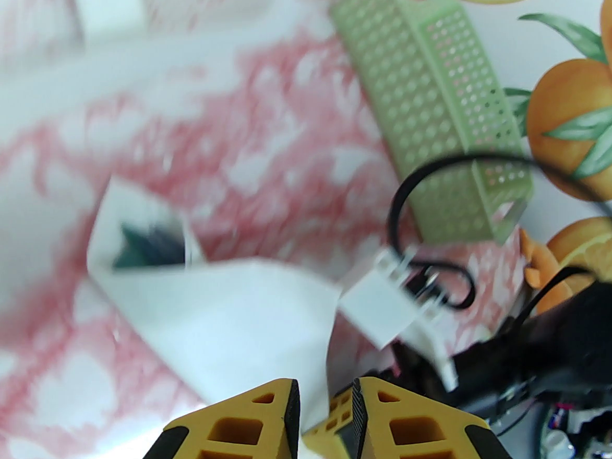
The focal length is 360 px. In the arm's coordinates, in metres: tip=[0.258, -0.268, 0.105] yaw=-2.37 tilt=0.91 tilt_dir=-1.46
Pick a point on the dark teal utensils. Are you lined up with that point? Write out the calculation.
Dark teal utensils: at (136, 254)
Where the gripper would land, going straight down: (177, 330)
Gap right in the picture ≈ -0.025 m
Gap up in the picture ≈ 0.041 m
Picture right, in the arm's axes = (cos(yaw), sin(yaw)) = (cos(-2.37), sin(-2.37)) = (-0.717, -0.697)
Picture up, in the arm's axes = (-sin(yaw), cos(yaw)) = (0.697, -0.717)
Move = gap right × picture right + gap up × picture up = -0.025 × (-0.717, -0.697) + 0.041 × (0.697, -0.717) = (0.047, -0.012) m
Target = tip + move = (0.258, -0.268) + (0.047, -0.012) = (0.305, -0.280) m
Length of the move = √(0.047² + (-0.012)²) = 0.049 m
Lined up (within 0.02 m)? 0.049 ≥ 0.02, so no
